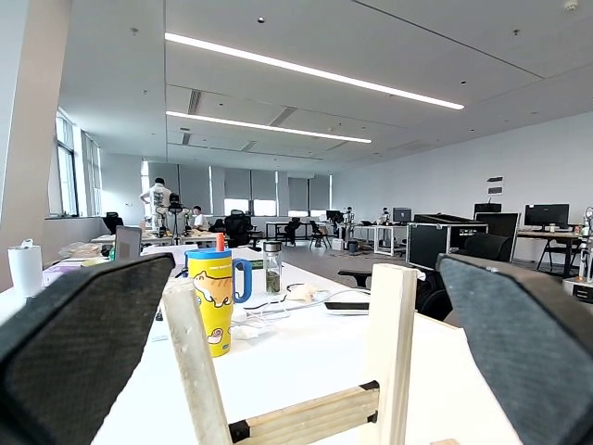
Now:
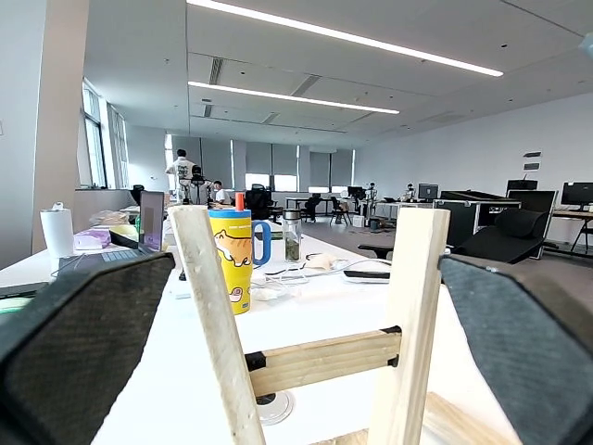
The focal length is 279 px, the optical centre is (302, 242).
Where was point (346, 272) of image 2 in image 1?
[326, 303]
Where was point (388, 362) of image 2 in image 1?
[368, 419]
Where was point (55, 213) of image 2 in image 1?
[23, 250]
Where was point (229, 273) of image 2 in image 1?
[209, 315]
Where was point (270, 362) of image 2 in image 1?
[254, 431]
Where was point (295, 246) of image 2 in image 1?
[275, 277]
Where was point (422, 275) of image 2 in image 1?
[395, 329]
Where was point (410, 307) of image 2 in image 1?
[385, 362]
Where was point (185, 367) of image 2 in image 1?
[164, 421]
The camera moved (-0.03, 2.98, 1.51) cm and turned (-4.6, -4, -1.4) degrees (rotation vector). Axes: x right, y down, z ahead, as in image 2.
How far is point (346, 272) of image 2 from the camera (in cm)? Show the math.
In image 1: (326, 303)
Lens distortion: small
Without the rotation = (326, 303) rotated by (4.6, 4, 1.4) degrees = (344, 281)
Shift in y = 281 − 272 = 9 px, too small to triangulate
Depth by eye ≈ 79.1 cm
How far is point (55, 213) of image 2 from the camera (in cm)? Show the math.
In image 1: (23, 250)
Lens distortion: small
Without the rotation = (23, 250) rotated by (4.6, 4, 1.4) degrees = (59, 222)
Shift in y = 222 − 213 = 9 px, too small to triangulate
Depth by eye ≈ 96.9 cm
